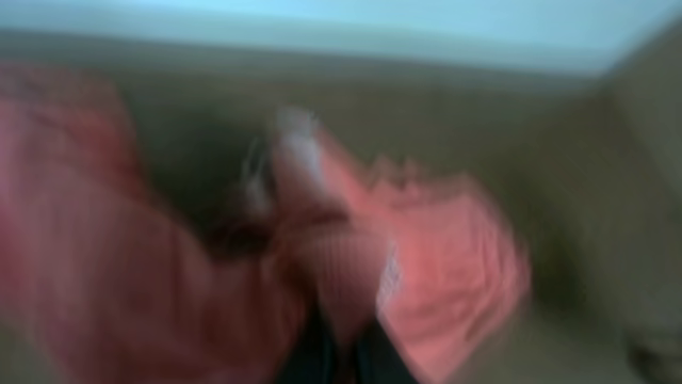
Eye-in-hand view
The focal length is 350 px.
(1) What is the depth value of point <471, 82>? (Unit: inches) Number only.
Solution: 22.8
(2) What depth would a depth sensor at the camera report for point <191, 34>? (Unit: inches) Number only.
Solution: 15.8
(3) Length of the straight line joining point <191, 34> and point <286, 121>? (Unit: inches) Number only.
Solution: 6.0
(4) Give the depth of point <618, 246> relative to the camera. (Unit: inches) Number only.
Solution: 21.6
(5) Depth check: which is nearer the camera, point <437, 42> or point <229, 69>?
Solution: point <229, 69>
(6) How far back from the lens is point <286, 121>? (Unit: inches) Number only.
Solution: 15.8
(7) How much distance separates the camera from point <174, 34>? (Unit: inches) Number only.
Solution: 15.5
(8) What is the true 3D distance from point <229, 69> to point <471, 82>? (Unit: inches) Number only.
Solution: 15.4
